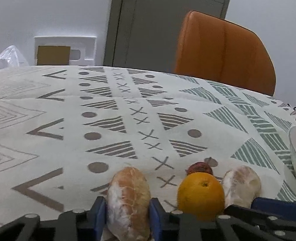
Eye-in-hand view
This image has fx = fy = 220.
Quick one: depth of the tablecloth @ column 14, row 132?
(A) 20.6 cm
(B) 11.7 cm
(A)
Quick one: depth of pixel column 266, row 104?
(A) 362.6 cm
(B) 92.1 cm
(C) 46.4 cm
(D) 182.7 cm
(C)
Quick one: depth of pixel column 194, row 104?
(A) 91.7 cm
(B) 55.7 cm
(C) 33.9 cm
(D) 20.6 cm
(C)
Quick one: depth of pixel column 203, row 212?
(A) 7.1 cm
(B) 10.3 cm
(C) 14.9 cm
(C)
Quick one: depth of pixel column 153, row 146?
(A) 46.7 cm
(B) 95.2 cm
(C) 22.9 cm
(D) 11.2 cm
(C)
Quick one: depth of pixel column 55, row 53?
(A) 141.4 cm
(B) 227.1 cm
(A)
